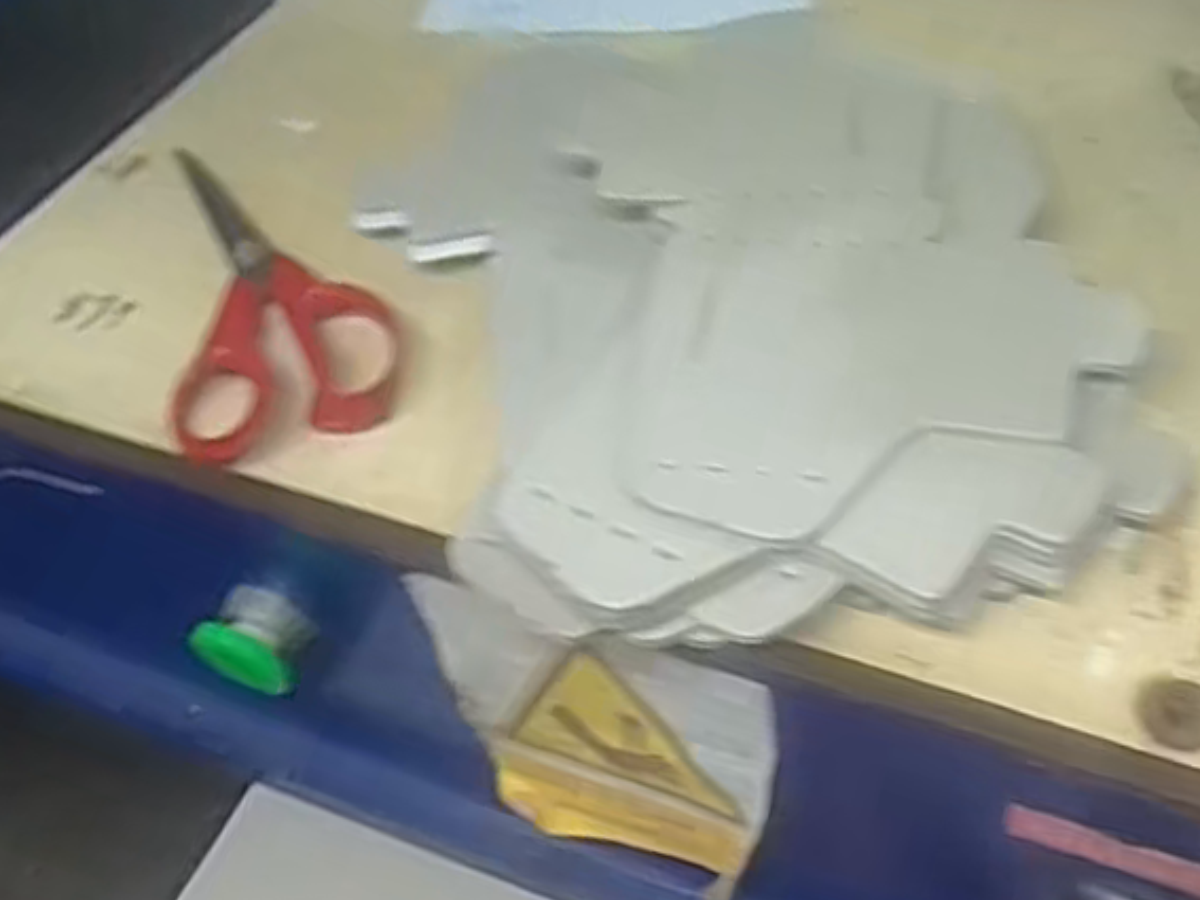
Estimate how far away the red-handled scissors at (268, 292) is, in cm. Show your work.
Edges: (194, 155), (194, 460)
Real span across the line of sight ≈ 12.1 cm
Span in pixels = 460 - 155 = 305 px
Focal length ≈ 1290 px
Depth = focal length × real span / span in pixels = 1290 × 12.1 / 305 = 51.2 cm
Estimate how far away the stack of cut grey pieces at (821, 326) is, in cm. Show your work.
Edges: (357, 217), (1186, 476)
Real span across the line of sight ≈ 32.1 cm
Span in pixels = √((1186 - 357)² + (476 - 217)²) = 869 px
Depth = focal length × real span / span in pixels = 1290 × 32.1 / 869 = 47.7 cm
